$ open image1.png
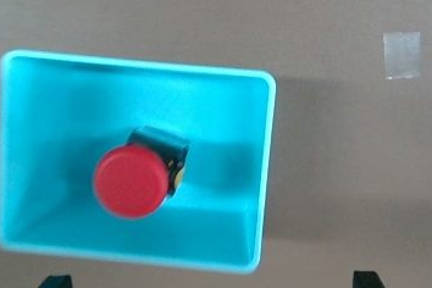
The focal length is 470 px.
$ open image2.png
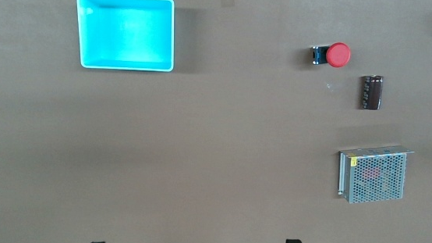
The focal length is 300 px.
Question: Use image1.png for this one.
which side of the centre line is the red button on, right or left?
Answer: Left

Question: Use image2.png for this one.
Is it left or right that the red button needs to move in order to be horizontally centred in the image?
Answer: Left

